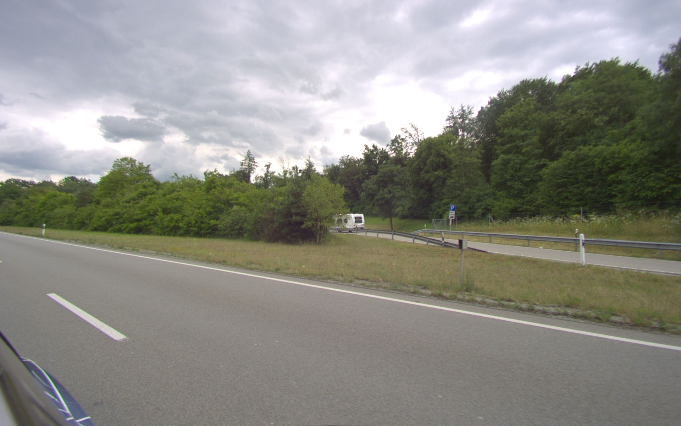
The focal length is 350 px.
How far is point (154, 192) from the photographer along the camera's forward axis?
47031mm

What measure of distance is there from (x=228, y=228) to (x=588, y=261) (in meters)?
25.7

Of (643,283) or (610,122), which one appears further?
(610,122)

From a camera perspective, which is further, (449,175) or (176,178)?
(449,175)

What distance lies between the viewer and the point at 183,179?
44.0 meters

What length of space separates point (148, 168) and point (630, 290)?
70.9 m

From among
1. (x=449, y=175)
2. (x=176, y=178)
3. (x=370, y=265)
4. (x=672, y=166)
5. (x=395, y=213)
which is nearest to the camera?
(x=370, y=265)

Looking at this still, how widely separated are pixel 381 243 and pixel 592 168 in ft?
64.2

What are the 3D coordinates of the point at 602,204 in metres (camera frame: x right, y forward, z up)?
(22.99, 30.41, 0.60)

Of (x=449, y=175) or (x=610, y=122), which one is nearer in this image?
(x=610, y=122)

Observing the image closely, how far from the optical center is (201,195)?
3981 centimetres

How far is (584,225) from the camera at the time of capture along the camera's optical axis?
82.7 feet

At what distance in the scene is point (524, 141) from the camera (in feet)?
152

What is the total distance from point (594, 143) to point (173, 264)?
4090 cm

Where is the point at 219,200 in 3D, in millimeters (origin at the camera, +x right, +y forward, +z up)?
(-11076, 33781, 1043)

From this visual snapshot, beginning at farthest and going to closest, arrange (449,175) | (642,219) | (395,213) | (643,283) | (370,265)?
(395,213) > (449,175) > (642,219) > (370,265) > (643,283)

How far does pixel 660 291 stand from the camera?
808 centimetres

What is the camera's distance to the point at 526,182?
43.4 m

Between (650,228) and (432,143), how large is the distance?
35564mm

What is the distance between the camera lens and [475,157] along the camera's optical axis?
51081mm

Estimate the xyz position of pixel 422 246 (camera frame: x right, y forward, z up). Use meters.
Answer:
(5.52, 22.31, -2.14)

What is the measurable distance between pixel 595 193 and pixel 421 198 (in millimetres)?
27610

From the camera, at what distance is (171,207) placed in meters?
38.2
